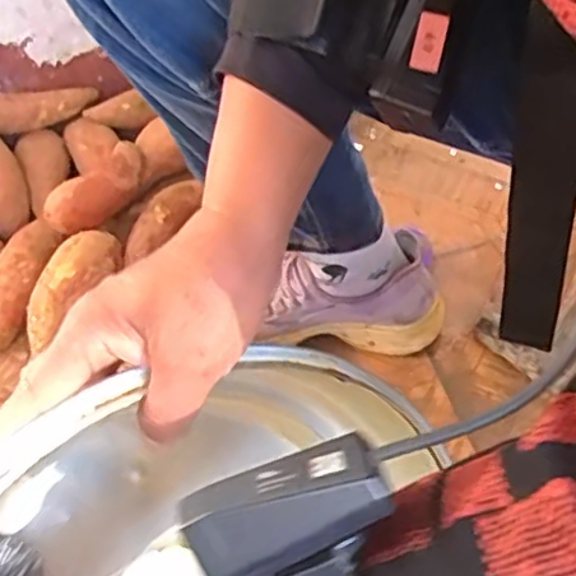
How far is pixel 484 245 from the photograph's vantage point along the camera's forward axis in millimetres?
806

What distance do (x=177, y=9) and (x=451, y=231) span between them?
1.621ft

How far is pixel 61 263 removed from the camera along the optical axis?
733 millimetres

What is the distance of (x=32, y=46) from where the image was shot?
0.814 metres

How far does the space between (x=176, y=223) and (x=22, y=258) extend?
0.156 m

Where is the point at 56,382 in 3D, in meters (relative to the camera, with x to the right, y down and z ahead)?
(-0.095, 0.040, 0.309)

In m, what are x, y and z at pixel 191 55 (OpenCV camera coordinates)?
(-0.050, -0.120, 0.405)

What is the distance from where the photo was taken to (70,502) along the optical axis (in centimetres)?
38.9

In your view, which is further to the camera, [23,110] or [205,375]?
[23,110]

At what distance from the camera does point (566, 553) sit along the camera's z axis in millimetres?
208

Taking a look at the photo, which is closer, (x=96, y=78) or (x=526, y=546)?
(x=526, y=546)

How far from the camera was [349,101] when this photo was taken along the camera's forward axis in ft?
1.144

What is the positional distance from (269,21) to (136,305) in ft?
0.435

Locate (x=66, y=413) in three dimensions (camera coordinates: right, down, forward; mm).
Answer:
(-91, 52, 308)

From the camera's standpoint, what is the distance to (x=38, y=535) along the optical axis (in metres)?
0.380

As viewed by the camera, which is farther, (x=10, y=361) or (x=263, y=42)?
(x=10, y=361)

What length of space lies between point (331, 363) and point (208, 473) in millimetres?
112

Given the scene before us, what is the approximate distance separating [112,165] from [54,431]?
1.699ft

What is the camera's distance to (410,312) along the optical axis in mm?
680

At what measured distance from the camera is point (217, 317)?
12.09 inches

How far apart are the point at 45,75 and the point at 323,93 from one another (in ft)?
1.927

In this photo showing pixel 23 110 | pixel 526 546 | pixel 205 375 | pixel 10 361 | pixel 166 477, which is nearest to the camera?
pixel 526 546

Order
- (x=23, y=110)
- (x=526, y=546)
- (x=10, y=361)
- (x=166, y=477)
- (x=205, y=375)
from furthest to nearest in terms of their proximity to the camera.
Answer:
(x=23, y=110), (x=10, y=361), (x=166, y=477), (x=205, y=375), (x=526, y=546)
